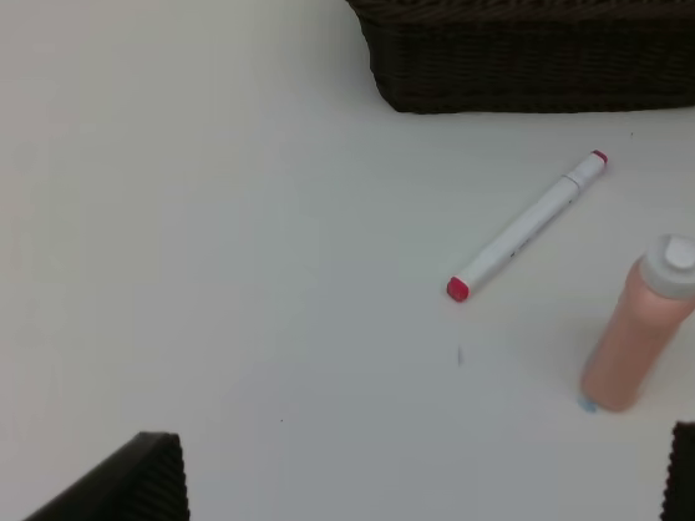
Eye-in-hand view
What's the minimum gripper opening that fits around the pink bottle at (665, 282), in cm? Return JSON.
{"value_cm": 2.8}
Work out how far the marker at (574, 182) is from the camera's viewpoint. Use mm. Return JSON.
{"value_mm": 480}
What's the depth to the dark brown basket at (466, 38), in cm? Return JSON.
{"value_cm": 44.0}
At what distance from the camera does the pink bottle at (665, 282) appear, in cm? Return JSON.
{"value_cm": 32.5}
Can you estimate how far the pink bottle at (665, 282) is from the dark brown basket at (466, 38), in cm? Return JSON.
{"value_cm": 19.7}
